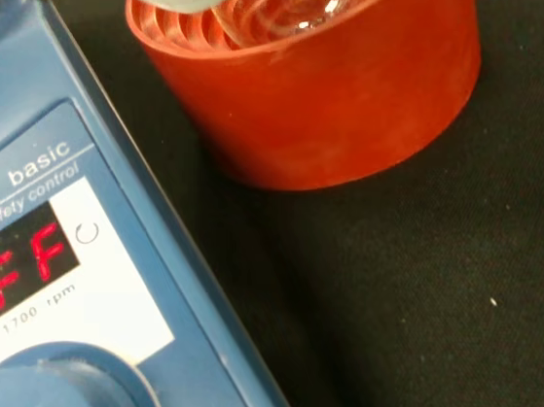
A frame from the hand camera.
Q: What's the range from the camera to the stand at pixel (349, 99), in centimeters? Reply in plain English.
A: Along the camera's viewing axis, the stand at pixel (349, 99) is 14.4 cm out.
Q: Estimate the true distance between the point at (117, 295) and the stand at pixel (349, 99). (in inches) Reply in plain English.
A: A straight line from the point at (117, 295) to the stand at pixel (349, 99) would be 2.9 in long.
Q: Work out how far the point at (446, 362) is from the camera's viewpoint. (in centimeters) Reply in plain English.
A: The range from the camera to the point at (446, 362) is 12.5 cm.
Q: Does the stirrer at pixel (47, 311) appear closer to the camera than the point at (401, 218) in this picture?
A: Yes.
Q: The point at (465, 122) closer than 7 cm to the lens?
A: No.
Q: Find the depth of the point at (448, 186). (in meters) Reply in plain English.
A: The range from the camera to the point at (448, 186) is 0.154 m.
